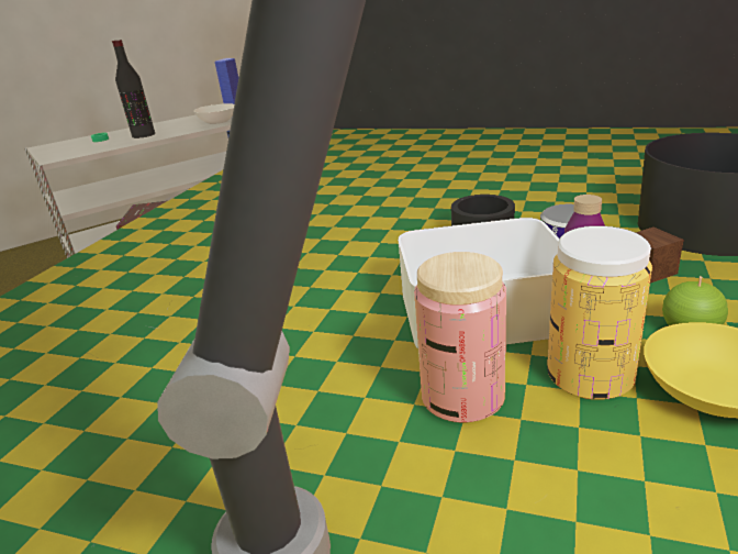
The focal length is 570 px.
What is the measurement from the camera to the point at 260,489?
0.35 m

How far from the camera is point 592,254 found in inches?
18.45

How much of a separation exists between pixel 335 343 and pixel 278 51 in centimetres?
45.1

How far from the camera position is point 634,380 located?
0.52m

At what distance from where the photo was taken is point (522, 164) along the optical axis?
3.817ft

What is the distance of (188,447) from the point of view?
32.4cm

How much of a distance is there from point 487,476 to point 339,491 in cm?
12.0

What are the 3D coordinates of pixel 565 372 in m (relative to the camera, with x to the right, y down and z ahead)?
(0.183, 0.088, 0.521)

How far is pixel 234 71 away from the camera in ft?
8.67

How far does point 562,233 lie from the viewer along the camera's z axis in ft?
2.63

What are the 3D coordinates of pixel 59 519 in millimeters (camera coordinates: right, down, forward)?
(-247, 194, 471)

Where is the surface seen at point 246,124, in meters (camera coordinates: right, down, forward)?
(-0.053, -0.066, 0.250)

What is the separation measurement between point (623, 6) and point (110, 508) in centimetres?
133.1

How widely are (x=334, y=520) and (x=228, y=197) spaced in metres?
0.28

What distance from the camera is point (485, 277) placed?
46.3cm

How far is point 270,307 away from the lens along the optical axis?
29.5 cm

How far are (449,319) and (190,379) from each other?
22.5 cm
